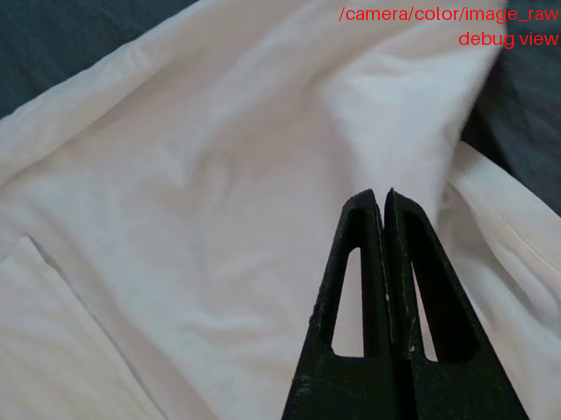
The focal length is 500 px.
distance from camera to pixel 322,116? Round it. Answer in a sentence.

Pixel 322,116 lies at roughly 27 cm from the camera.

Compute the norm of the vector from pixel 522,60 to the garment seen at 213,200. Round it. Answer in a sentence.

Going straight from pixel 522,60 to the garment seen at 213,200 covers 19 cm.

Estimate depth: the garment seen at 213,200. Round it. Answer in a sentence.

The estimated depth of the garment seen at 213,200 from the camera is 31 cm.

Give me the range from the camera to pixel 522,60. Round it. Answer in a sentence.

The photo places pixel 522,60 at a depth of 24 cm.

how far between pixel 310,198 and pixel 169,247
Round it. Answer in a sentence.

From pixel 310,198 to pixel 169,247 it is 10 cm.

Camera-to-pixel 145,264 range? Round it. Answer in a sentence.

The camera depth at pixel 145,264 is 33 cm.

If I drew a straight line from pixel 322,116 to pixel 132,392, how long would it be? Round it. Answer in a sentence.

The distance of pixel 322,116 from pixel 132,392 is about 22 cm.

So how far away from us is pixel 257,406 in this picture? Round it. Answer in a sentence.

The camera sees pixel 257,406 at a depth of 29 cm.

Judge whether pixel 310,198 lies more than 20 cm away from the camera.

yes

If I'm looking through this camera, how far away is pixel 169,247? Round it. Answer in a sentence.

Pixel 169,247 appears at a camera distance of 32 cm.

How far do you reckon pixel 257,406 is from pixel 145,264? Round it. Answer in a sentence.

Between pixel 257,406 and pixel 145,264, the distance is 12 cm.

